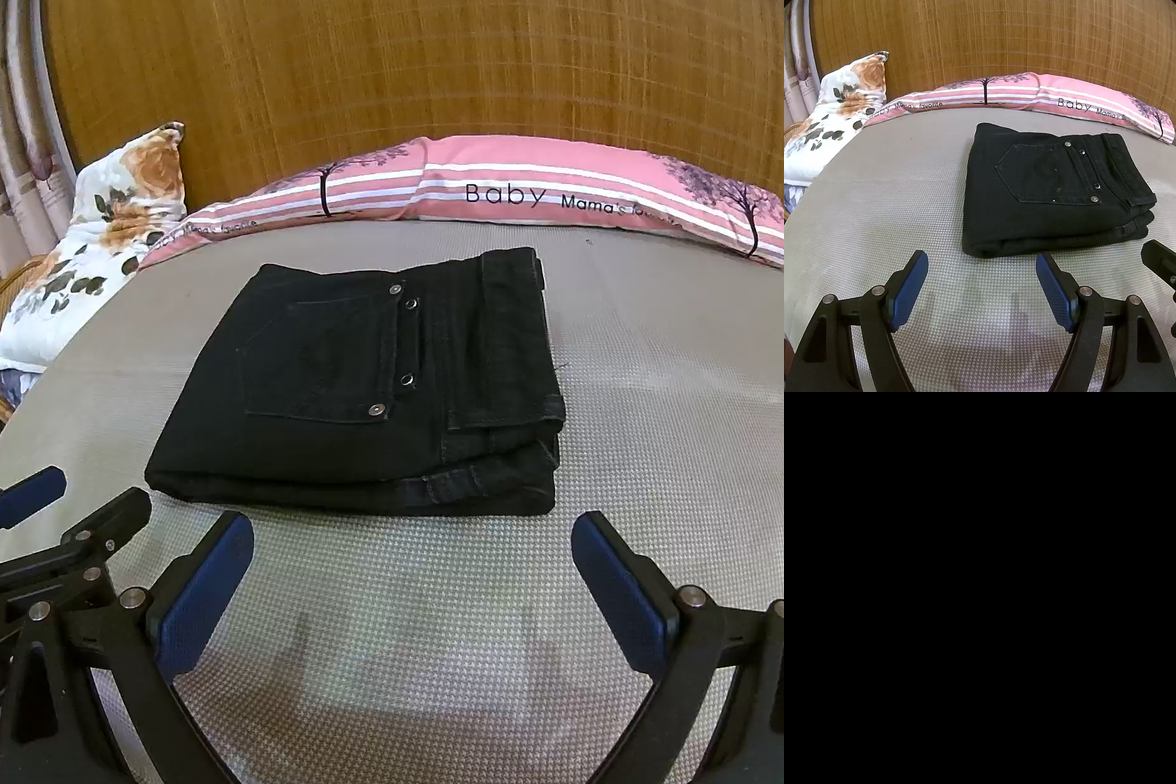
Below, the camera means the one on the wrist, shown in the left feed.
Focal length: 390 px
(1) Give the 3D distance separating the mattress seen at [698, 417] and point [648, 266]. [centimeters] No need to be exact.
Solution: about 22 centimeters
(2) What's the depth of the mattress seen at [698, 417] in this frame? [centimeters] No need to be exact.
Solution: about 20 centimeters
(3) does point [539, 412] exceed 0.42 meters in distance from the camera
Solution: no
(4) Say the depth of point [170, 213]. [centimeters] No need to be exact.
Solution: about 68 centimeters
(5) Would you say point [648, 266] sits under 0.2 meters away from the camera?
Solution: no
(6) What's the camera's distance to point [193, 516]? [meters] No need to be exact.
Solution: about 0.22 meters
